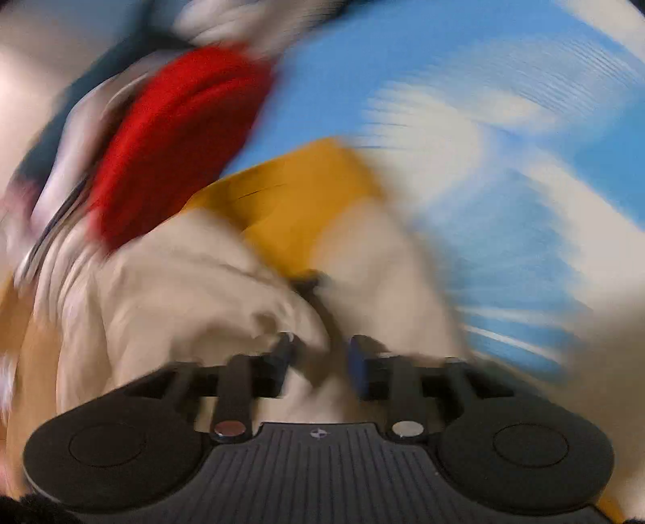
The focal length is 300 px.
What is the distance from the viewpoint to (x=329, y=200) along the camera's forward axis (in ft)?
0.59

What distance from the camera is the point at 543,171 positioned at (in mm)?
125

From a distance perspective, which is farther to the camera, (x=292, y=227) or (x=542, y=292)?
(x=292, y=227)

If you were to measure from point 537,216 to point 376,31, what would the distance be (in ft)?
1.28

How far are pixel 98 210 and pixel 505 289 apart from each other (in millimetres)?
720

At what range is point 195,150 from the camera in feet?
1.65

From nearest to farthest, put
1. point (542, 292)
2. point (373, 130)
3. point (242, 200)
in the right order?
point (542, 292), point (242, 200), point (373, 130)

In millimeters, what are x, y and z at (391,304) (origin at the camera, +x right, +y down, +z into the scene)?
(32, 15, 137)

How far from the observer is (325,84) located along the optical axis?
36.8 centimetres

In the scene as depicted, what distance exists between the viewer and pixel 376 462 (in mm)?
48

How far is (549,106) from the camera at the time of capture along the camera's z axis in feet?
0.41

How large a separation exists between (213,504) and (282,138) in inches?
16.75

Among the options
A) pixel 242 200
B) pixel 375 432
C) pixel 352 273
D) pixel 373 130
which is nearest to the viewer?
pixel 375 432

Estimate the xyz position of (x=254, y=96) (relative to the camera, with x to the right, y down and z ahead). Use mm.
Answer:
(-120, -313, 461)

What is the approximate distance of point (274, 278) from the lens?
0.17 m

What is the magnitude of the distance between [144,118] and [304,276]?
1.604 ft

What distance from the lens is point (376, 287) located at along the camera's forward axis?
14.4cm

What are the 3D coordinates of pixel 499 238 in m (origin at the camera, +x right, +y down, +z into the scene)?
(0.092, -0.018, 0.137)

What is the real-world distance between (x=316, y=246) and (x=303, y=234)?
1.4 cm

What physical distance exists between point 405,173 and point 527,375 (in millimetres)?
155

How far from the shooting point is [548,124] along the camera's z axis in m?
0.13

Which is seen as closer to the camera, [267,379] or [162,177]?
[267,379]

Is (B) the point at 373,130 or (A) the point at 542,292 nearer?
(A) the point at 542,292
